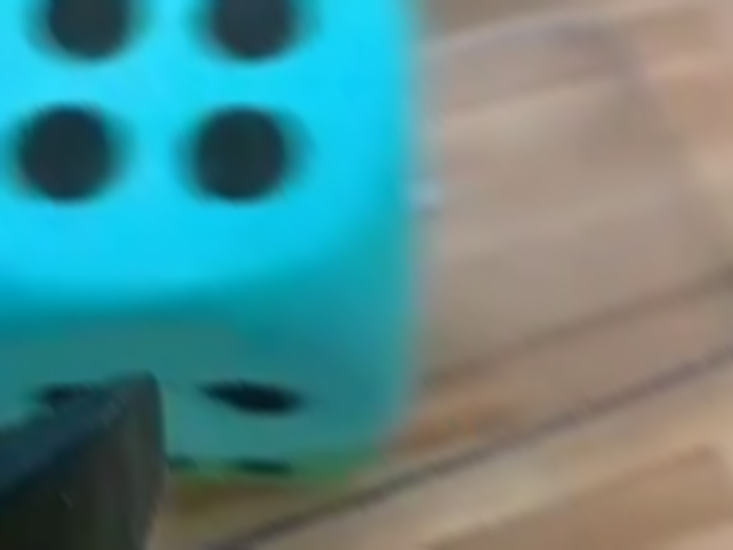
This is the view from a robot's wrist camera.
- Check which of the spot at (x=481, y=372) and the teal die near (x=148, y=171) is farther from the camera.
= spot at (x=481, y=372)
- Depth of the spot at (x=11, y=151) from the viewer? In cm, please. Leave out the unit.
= 16.6
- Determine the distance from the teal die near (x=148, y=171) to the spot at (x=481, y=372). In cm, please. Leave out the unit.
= 17.0
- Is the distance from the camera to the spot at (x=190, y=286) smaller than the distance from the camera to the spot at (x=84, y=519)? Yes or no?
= No.
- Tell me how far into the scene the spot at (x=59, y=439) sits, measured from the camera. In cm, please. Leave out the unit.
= 9.0
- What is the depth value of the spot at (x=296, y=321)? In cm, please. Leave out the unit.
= 16.9
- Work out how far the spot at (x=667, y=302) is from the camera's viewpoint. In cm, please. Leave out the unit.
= 32.4
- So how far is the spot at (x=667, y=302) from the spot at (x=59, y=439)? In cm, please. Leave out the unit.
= 26.4
